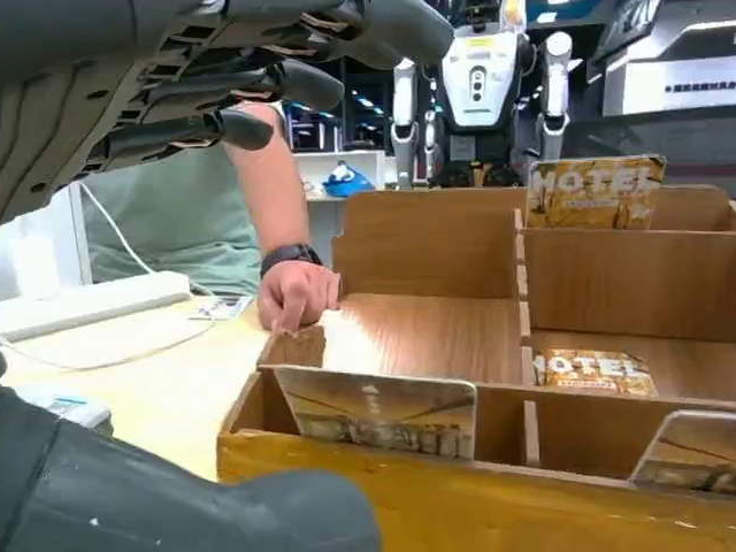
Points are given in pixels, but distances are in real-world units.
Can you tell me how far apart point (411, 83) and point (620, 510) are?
210.9cm

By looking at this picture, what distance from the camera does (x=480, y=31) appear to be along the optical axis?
6.222ft

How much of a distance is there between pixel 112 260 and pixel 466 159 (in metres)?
1.524

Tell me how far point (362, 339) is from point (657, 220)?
160 mm

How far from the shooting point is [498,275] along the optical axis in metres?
0.277

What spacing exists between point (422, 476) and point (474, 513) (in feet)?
0.055

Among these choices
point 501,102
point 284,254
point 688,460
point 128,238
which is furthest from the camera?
point 501,102

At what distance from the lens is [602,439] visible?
15.5 centimetres

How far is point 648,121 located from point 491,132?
71.5 cm

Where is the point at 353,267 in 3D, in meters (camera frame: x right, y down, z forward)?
(-0.009, -0.005, 0.288)

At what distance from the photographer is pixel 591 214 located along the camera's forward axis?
0.768 feet

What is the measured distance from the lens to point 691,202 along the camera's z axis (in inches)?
10.00

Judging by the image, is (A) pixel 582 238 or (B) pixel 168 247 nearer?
(A) pixel 582 238

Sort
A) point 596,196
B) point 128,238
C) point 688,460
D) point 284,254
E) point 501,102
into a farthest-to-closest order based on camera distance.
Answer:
point 501,102 > point 128,238 > point 284,254 > point 596,196 > point 688,460

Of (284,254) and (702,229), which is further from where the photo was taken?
(284,254)

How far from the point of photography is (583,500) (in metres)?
0.130

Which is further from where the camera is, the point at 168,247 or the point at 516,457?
the point at 168,247

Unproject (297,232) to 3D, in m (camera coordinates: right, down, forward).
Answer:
(-0.087, -0.053, 0.600)

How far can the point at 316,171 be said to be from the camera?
3135mm

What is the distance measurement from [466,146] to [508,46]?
38.3 centimetres

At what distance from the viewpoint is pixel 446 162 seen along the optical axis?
2.021m

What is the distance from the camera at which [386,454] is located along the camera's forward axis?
147 mm

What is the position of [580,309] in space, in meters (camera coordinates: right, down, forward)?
(0.103, 0.017, 0.248)
